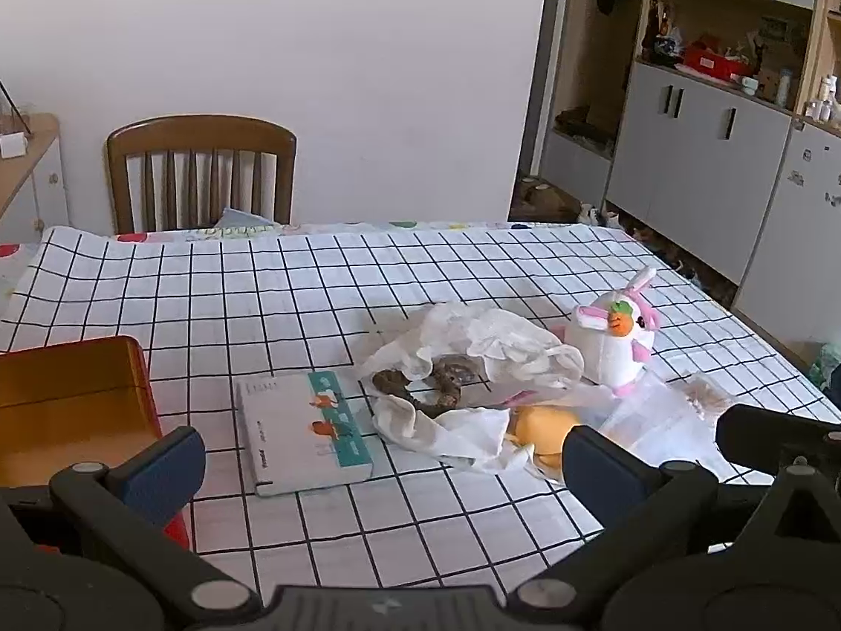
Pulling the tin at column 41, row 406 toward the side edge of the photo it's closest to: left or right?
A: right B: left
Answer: B
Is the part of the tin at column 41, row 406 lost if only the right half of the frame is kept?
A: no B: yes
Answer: B
